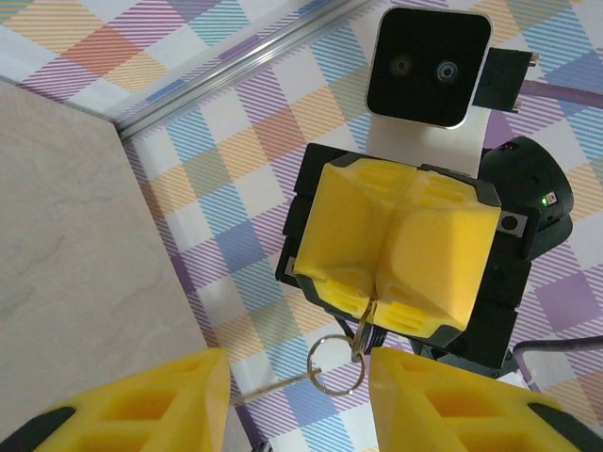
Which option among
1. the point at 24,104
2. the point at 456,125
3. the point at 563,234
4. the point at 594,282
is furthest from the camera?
the point at 594,282

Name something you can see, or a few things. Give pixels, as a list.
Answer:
- key ring (335, 364)

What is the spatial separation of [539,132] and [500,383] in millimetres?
752

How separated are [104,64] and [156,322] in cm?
43.3

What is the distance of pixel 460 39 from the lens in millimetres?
148

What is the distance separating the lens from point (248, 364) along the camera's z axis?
2.570ft

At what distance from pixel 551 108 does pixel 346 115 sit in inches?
14.63

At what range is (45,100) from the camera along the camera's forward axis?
0.591 m

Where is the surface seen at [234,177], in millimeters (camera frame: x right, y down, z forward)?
(-132, -105, 786)

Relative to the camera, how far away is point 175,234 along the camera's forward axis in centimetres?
81.0

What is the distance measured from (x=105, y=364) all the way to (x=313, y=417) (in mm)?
456

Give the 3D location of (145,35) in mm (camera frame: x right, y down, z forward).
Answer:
(-239, -305, 582)

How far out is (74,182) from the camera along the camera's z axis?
57.2 centimetres

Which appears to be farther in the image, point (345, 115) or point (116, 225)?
point (345, 115)

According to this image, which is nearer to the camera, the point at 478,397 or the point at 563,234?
the point at 478,397

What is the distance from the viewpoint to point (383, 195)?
0.296ft

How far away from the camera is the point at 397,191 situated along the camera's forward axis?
9.5cm

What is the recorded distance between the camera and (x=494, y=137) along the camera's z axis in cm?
68.4
